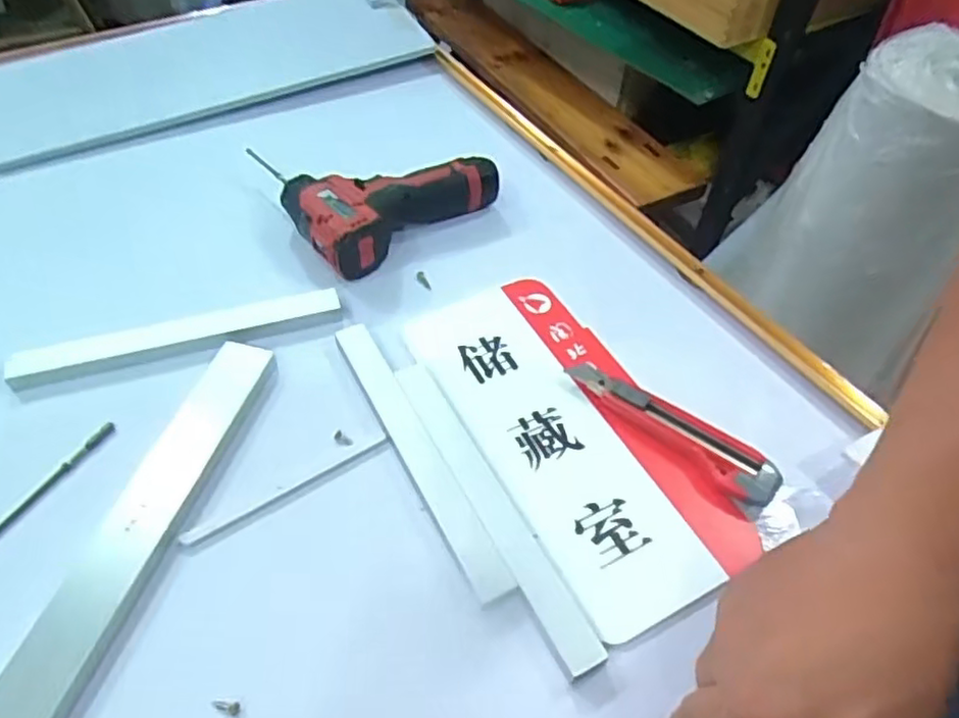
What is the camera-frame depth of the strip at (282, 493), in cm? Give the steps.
Edges: (180, 546), (384, 434)
Actual size across the view ≈ 15.6 cm
Size in the image = √((384 − 180)² + (546 − 434)²) = 233 px
Focal length ≈ 670 px
Depth = focal length × actual size / size in the image = 670 × 15.6 / 233 = 44.9 cm
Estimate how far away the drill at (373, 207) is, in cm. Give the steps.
Edges: (251, 156), (495, 164)
Actual size across the view ≈ 22.8 cm
Size in the image = √((495 − 251)² + (164 − 156)²) = 244 px
Depth = focal length × actual size / size in the image = 670 × 22.8 / 244 = 62.6 cm
